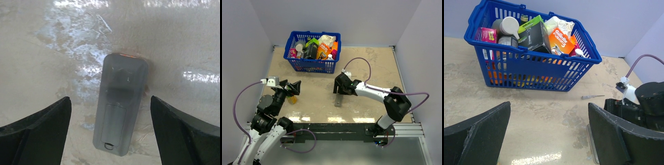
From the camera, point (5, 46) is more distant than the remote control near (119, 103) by 0.04 m.
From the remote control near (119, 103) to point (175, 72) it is 0.07 m.
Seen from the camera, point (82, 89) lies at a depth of 0.21 m.
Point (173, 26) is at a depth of 0.16 m.
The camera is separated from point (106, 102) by 0.19 m.
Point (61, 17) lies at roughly 0.19 m from the camera.
